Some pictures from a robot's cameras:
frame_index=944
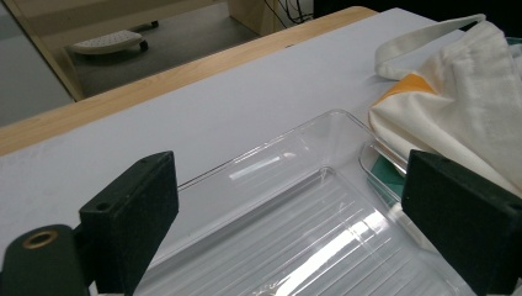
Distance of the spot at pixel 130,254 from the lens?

6.7cm

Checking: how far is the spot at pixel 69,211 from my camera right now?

26.0cm

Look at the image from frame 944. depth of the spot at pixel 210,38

176.6cm

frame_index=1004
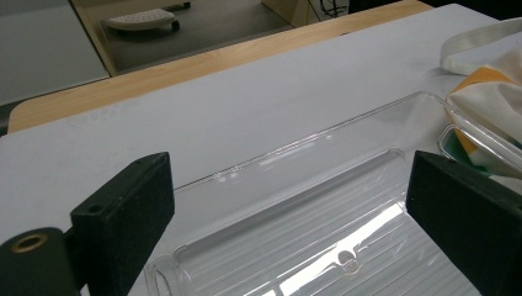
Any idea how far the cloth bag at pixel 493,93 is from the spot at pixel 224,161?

26.2cm

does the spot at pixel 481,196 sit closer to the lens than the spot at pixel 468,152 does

yes

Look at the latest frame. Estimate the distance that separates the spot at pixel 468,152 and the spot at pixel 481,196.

24.1cm

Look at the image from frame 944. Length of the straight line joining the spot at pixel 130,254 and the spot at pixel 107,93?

42.4cm

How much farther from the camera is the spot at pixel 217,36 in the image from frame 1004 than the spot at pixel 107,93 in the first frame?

124.6cm

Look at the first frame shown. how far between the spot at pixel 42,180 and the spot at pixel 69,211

6.3cm

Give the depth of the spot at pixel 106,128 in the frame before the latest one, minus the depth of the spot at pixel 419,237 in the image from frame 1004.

11.3cm

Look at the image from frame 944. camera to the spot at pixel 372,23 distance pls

50.6cm

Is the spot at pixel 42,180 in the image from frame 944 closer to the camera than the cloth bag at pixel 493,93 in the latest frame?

no

